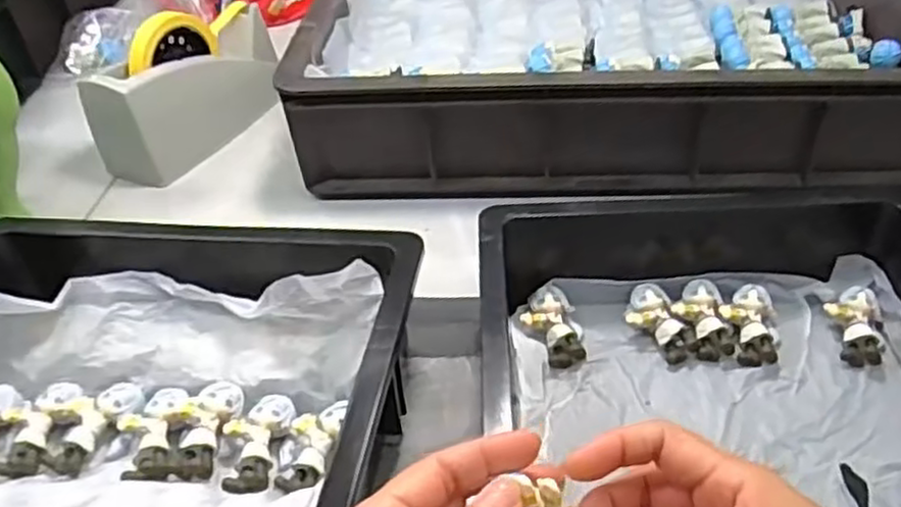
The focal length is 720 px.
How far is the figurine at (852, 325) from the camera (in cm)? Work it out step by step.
Edge pixels: (846, 289), (875, 365)
Real span ≈ 6.0 cm
Apparent span = √((875 − 846)² + (365 − 289)²) = 81 px
Depth = focal length × real span ÷ apparent span = 720 × 6.0 ÷ 81 = 53.3 cm
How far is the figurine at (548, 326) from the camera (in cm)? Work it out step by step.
Edge pixels: (532, 294), (580, 363)
Real span ≈ 6.1 cm
Apparent span = √((580 − 532)² + (363 − 294)²) = 84 px
Depth = focal length × real span ÷ apparent span = 720 × 6.1 ÷ 84 = 52.3 cm
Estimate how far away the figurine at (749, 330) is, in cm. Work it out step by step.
Edge pixels: (740, 286), (764, 365)
Real span ≈ 6.1 cm
Apparent span = √((764 − 740)² + (365 − 286)²) = 83 px
Depth = focal length × real span ÷ apparent span = 720 × 6.1 ÷ 83 = 52.9 cm
